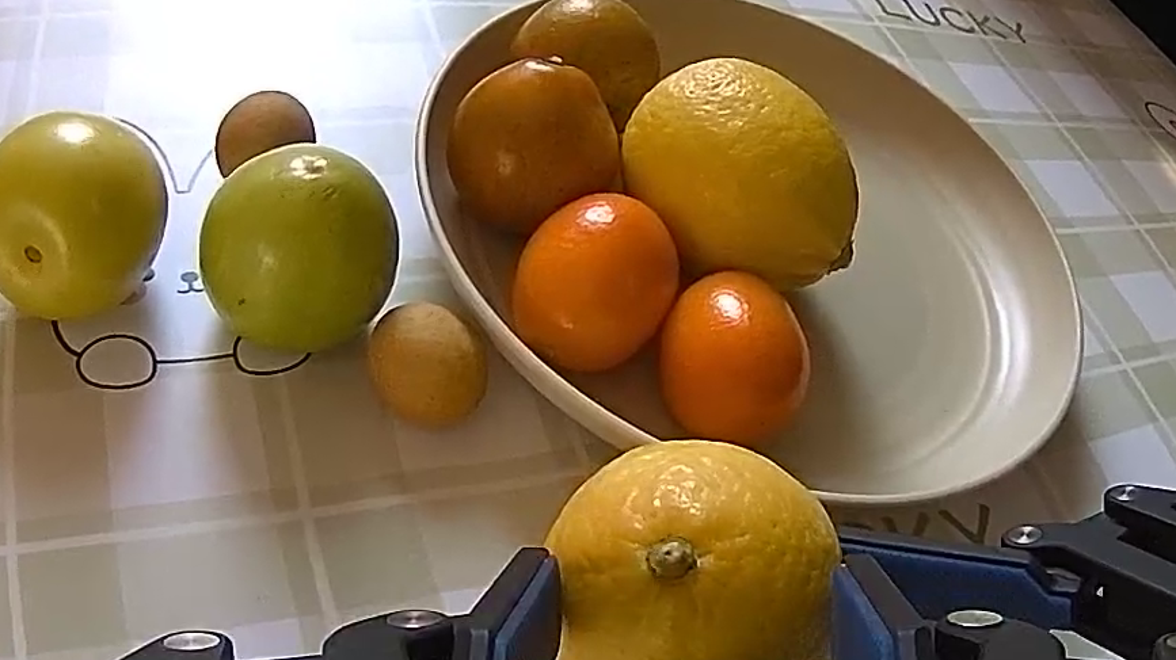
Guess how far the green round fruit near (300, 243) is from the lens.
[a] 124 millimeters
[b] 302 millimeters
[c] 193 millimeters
c

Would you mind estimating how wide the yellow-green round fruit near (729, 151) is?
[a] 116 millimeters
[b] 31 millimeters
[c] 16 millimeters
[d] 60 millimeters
d

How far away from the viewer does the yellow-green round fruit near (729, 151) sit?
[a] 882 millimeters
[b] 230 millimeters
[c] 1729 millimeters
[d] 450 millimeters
b

